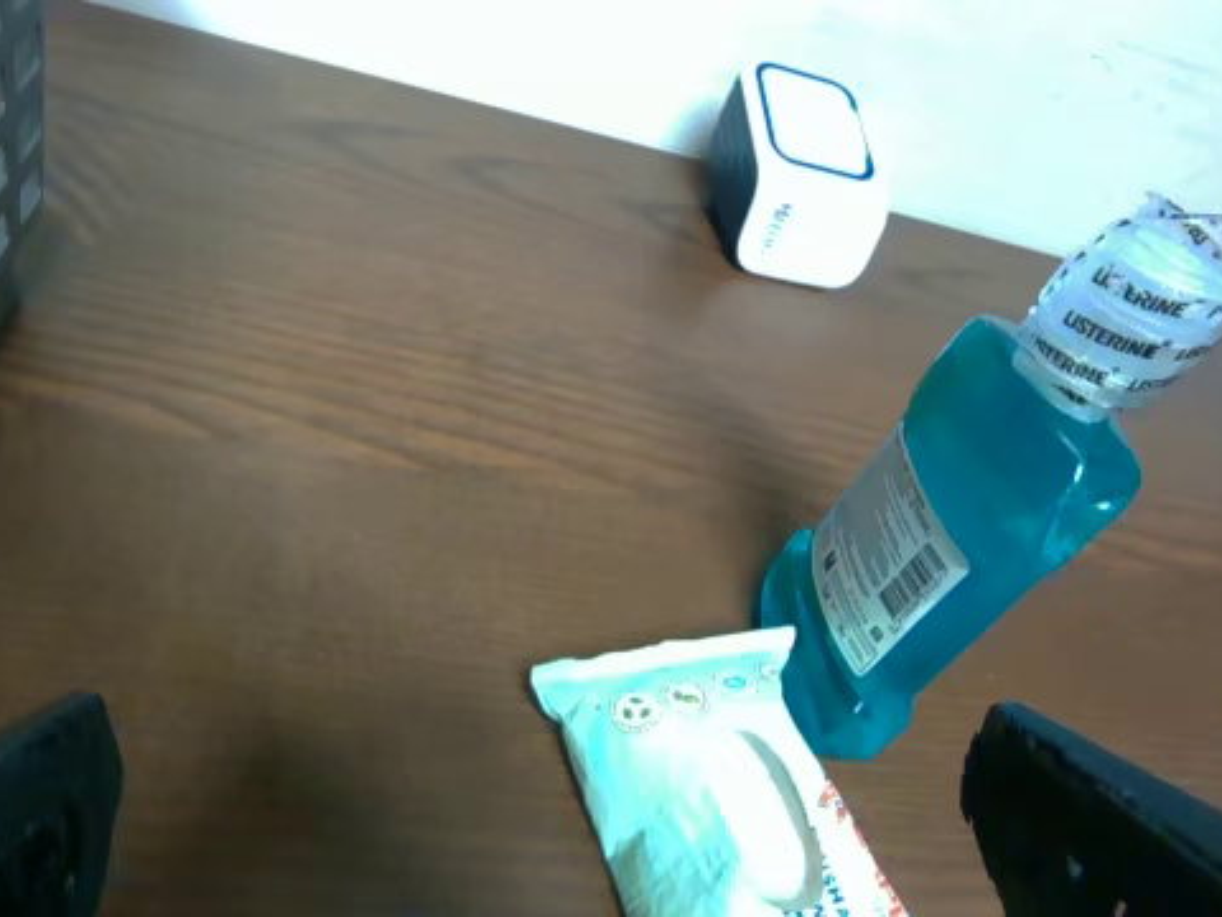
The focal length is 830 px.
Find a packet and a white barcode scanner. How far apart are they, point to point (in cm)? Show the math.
Packet: at (729, 839), depth ~ 20.4 cm
White barcode scanner: at (798, 179), depth ~ 45.6 cm
Offset in the image plane ~ 26.4 cm
Depth offset = 45.6 - 20.4 = 25.2 cm
Straight-line distance = sqrt(offset in the image plane**2 + depth offset**2) = sqrt(26.4**2 + 25.2**2) = 36.5 cm
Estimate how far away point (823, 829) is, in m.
0.21
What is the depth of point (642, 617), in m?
0.29
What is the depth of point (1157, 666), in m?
0.35
